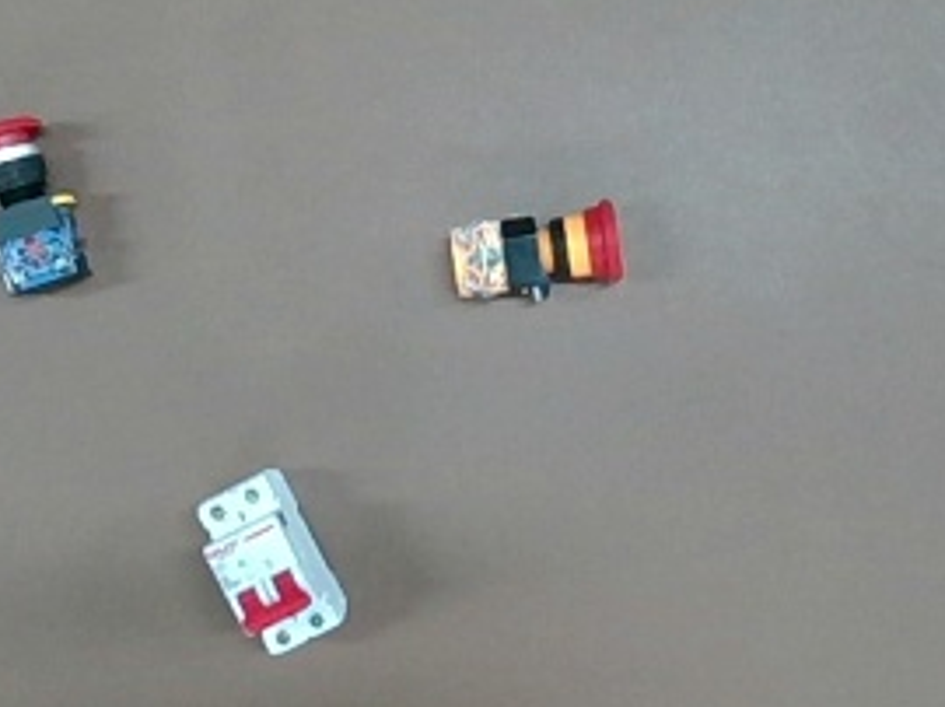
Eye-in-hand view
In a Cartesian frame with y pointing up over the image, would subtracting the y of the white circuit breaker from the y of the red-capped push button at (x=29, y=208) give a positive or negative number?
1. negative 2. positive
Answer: 2. positive
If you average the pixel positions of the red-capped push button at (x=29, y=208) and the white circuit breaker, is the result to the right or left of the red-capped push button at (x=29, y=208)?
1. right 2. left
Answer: 1. right
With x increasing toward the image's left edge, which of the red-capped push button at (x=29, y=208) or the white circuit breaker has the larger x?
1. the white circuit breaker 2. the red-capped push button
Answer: 2. the red-capped push button
